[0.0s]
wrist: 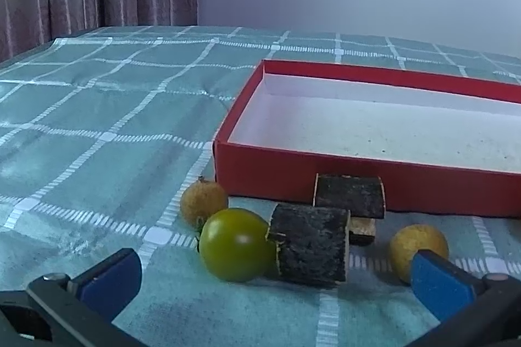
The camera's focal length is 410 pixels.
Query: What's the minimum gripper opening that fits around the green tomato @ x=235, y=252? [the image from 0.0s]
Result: approximately 30 millimeters
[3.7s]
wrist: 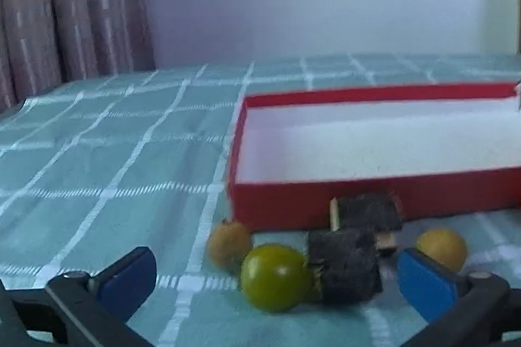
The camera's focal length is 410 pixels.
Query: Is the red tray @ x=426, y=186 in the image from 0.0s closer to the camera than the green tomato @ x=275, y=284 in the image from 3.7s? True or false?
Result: false
